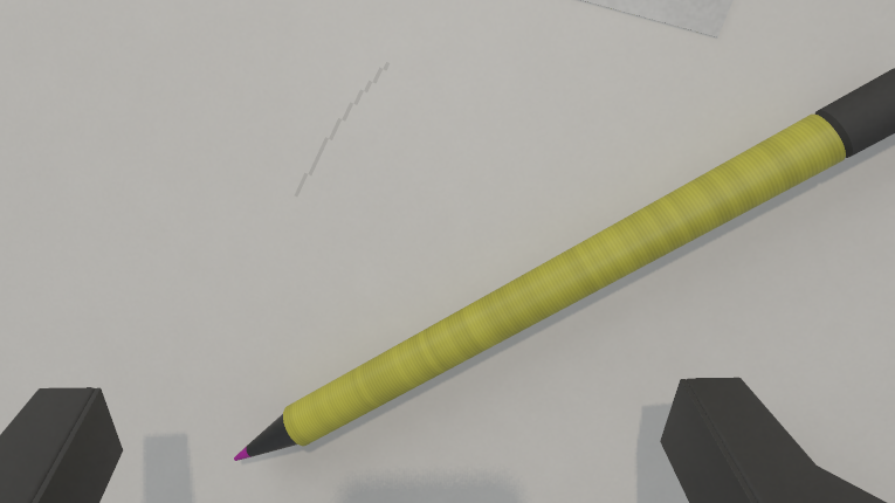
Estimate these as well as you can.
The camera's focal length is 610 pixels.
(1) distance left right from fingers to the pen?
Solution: Right: 3.2 cm.
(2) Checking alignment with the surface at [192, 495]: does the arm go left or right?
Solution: Left.
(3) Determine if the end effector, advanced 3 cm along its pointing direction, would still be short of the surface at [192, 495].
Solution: Nope.
